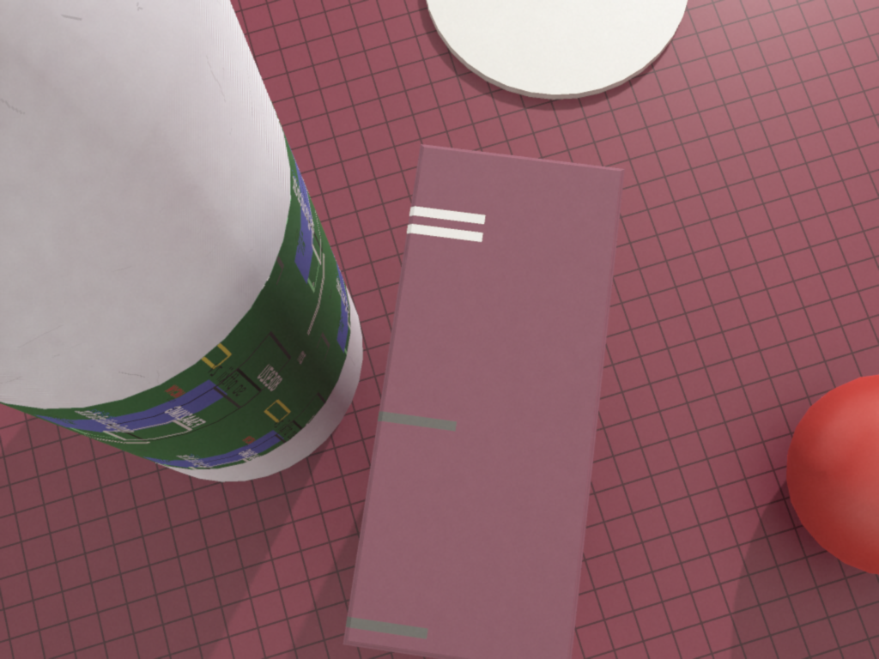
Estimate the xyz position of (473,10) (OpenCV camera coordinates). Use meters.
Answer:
(0.012, -0.116, 0.392)

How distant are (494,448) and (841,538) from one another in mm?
173

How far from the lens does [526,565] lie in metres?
0.178

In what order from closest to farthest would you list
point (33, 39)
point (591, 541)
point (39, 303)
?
point (33, 39)
point (39, 303)
point (591, 541)

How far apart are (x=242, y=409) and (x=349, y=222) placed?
0.133m

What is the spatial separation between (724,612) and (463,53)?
21.2cm

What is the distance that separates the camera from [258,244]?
20.0cm

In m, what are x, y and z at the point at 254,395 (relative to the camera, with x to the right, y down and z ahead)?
(-0.044, 0.016, 0.257)

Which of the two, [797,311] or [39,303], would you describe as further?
[797,311]

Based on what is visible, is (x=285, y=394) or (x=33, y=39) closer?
(x=33, y=39)

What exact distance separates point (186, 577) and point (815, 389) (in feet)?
0.715

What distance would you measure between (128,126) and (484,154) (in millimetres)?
76

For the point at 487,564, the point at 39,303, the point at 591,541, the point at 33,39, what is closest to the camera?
the point at 33,39

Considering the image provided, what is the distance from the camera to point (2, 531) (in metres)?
0.358

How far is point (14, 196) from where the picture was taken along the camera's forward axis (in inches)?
5.08

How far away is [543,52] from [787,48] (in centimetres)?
8.8

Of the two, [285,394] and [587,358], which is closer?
[587,358]

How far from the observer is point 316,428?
0.337m

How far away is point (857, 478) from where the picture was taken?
11.98 inches

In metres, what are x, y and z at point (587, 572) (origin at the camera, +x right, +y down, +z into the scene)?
(0.048, 0.079, 0.350)

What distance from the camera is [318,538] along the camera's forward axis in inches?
13.96

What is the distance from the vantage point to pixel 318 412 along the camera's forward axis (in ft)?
1.062

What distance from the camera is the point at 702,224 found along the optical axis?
1.233 feet
